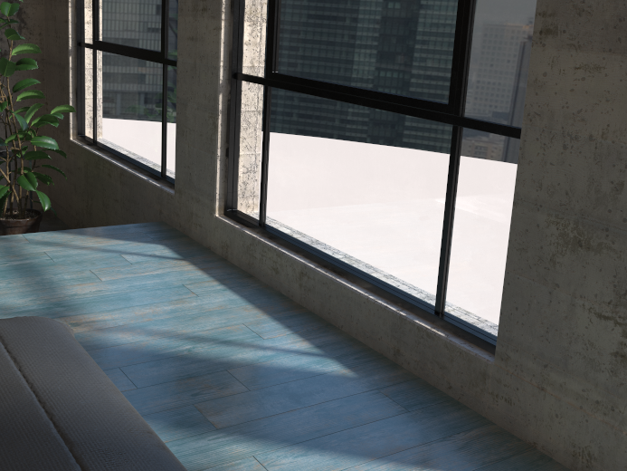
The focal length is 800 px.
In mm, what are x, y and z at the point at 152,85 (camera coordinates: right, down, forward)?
(-874, -814, 4362)

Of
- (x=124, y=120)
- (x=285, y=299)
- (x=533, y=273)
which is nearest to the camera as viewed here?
(x=533, y=273)

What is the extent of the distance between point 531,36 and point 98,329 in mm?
1704

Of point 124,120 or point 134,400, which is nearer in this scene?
point 134,400

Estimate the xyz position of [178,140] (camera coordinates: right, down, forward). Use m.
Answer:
(-0.66, -0.47, 3.96)

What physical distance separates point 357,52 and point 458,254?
0.82m

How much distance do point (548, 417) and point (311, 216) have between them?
1316mm

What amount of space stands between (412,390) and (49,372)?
1703 mm

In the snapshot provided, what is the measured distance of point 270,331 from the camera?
9.33 feet

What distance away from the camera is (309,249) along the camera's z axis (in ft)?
10.3

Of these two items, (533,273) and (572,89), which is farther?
(533,273)

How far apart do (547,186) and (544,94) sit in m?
0.23

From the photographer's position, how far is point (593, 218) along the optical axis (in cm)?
192

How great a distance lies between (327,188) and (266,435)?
44.5 inches

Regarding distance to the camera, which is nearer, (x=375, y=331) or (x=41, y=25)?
(x=375, y=331)

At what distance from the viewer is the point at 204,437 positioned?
212cm

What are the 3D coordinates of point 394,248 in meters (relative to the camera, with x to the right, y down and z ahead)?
(0.27, 0.04, 2.70)

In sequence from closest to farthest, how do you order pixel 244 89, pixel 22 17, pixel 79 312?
pixel 79 312 → pixel 244 89 → pixel 22 17

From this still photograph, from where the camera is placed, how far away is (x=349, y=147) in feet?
9.40

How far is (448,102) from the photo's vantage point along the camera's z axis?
94.4 inches

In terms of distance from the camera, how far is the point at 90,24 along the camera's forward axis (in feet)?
16.8

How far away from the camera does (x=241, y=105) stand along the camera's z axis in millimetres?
3528

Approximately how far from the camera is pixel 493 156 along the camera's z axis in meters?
2.27
